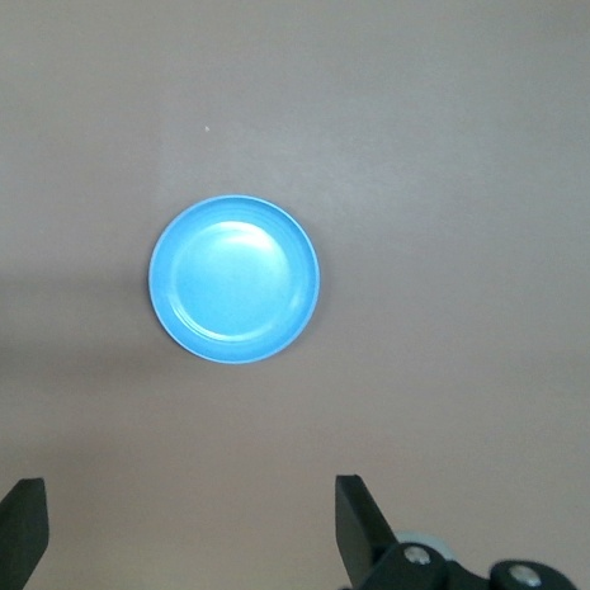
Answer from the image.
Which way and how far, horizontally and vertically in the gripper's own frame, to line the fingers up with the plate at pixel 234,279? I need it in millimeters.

right: 27 millimeters / up: 42 millimeters

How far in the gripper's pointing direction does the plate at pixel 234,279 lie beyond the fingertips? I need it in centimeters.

43.3 centimeters

